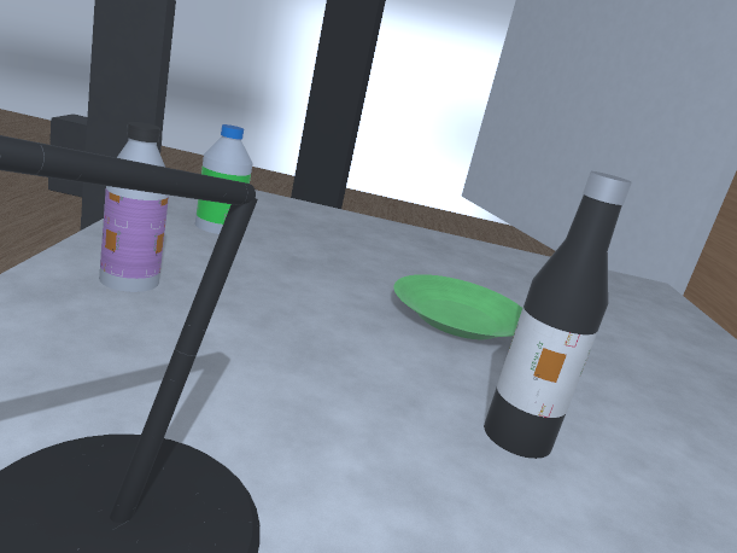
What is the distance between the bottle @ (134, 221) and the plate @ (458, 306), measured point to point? About 0.404 metres apart.
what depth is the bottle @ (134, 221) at 0.596 metres, roughly.
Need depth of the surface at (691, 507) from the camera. That's 0.486 metres.
